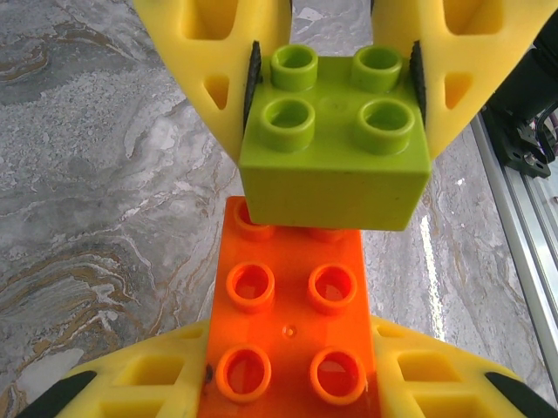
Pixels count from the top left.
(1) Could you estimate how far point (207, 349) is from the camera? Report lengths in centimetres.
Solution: Estimated at 6.3 cm.
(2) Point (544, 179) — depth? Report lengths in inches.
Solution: That's 15.0 in.
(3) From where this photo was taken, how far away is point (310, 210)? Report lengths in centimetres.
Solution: Maybe 6.4 cm.
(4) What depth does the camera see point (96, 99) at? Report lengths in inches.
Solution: It's roughly 7.7 in from the lens.
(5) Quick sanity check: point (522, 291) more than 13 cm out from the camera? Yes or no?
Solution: yes
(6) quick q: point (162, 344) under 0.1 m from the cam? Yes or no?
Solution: yes
